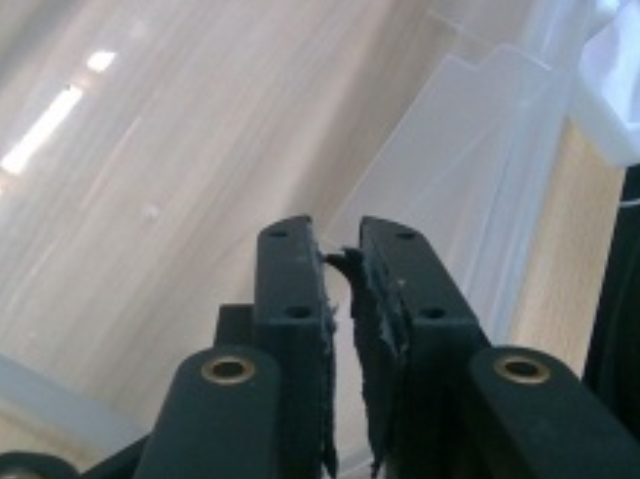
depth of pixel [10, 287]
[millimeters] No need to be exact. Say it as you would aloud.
one hundred seventy-nine millimetres

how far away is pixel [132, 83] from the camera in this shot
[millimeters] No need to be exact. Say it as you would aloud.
two hundred twenty-one millimetres

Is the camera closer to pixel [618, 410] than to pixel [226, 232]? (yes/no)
no

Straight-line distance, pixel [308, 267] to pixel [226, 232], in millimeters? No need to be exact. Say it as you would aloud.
one hundred ten millimetres

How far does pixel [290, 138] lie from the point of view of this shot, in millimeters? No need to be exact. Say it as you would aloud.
two hundred thirty millimetres

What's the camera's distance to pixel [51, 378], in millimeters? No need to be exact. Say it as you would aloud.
one hundred seventy-two millimetres

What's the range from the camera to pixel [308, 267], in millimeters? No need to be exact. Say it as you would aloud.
one hundred one millimetres

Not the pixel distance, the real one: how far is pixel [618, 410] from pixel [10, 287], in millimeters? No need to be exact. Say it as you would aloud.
two hundred thirty-four millimetres

